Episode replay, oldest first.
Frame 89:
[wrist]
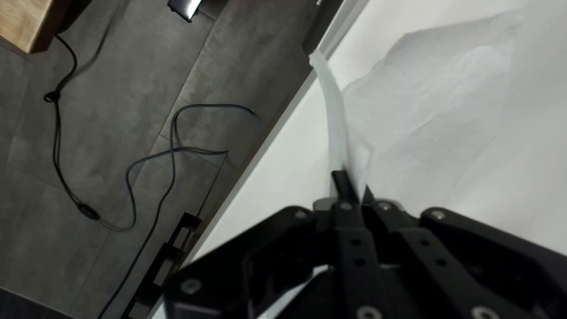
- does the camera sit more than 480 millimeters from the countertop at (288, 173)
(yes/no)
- no
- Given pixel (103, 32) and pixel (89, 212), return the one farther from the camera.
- pixel (89, 212)
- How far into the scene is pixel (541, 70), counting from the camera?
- 222 millimeters
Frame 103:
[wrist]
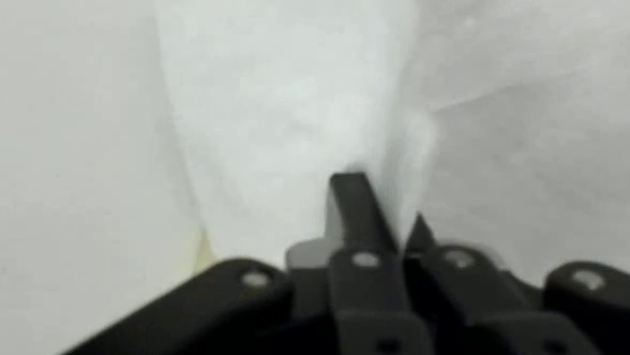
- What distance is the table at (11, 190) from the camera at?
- 200 millimeters
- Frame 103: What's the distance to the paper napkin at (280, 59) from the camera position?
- 174 millimeters
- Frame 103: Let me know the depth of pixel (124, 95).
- 187 millimeters
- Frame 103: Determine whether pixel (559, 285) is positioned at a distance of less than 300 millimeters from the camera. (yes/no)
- yes
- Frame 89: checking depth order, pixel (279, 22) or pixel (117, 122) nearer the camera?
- pixel (279, 22)
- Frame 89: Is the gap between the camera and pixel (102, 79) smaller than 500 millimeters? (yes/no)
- no
